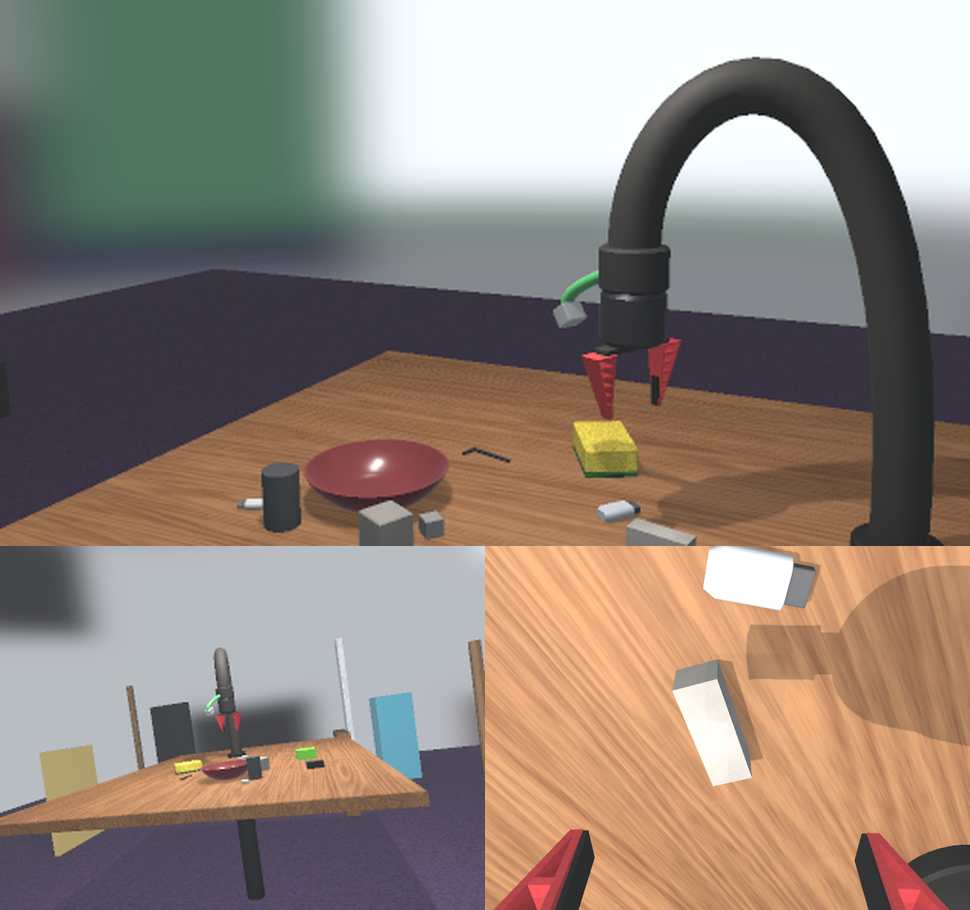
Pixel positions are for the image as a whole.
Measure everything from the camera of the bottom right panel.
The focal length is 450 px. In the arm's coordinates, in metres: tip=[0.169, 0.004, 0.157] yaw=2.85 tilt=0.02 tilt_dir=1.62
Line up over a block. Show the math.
Block: pixel (712, 721)
Going straight down, the gripper lands at: (726, 632)
Gap right in the image ~ -0.006 m
Gap up in the image ~ -0.042 m
Image right, in the arm's axes = (cos(yaw), sin(yaw)) = (cos(2.85), sin(2.85)) = (-0.958, 0.287)
Image up, in the arm's axes = (-sin(yaw), cos(yaw)) = (-0.287, -0.958)
Move = gap right * image right + gap up * image up = -0.006 * (-0.958, 0.287) + (-0.042) * (-0.287, -0.958) = (0.018, 0.039) m
Target = tip + move = (0.169, 0.004) + (0.018, 0.039) = (0.187, 0.043) m
Distance to move = sqrt(0.018**2 + 0.039**2) = 0.043 m
Already lined up (within 0.02 m)? 0.043 >= 0.02, so no
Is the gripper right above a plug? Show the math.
Plug: pixel (757, 577)
Going straight down, the gripper lands at: (726, 632)
Gap right in the image ~ 0.014 m
Gap up in the image ~ 0.031 m
Image right, in the arm's axes = (cos(yaw), sin(yaw)) = (cos(2.85), sin(2.85)) = (-0.958, 0.287)
Image up, in the arm's axes = (-sin(yaw), cos(yaw)) = (-0.287, -0.958)
Move = gap right * image right + gap up * image up = 0.014 * (-0.958, 0.287) + 0.031 * (-0.287, -0.958) = (-0.022, -0.026) m
Target = tip + move = (0.169, 0.004) + (-0.022, -0.026) = (0.147, -0.022) m
Distance to move = sqrt((-0.022)**2 + (-0.026)**2) = 0.034 m
Lined up (within 0.02 m)? 0.034 >= 0.02, so no
